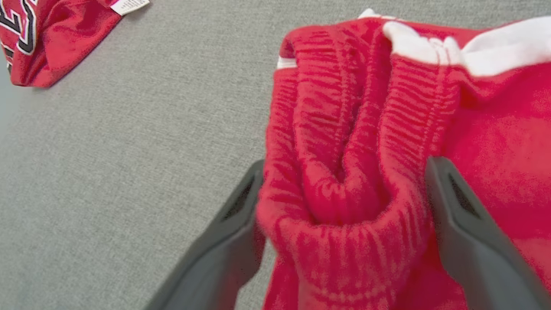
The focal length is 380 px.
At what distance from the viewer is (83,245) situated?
0.254 meters

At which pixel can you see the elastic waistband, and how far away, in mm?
(376, 94), 116 mm

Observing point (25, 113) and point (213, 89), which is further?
point (25, 113)

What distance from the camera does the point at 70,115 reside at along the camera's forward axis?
1.097ft

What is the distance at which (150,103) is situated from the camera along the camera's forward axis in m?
0.271

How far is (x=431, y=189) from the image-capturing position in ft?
0.310

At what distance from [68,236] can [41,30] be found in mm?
208

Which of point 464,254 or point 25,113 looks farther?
point 25,113

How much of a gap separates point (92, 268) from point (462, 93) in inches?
8.85

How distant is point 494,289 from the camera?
6.5 cm

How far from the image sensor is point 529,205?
0.349ft

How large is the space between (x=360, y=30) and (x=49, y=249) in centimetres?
25.4

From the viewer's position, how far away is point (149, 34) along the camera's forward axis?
0.317 meters

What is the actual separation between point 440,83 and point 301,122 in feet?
0.150

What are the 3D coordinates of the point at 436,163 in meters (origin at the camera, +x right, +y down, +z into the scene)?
(0.044, 0.002, 0.099)

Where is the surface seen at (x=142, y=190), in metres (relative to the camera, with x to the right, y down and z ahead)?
(-0.077, 0.021, 0.238)

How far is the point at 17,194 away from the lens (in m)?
0.333

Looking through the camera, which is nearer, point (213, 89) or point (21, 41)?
point (213, 89)
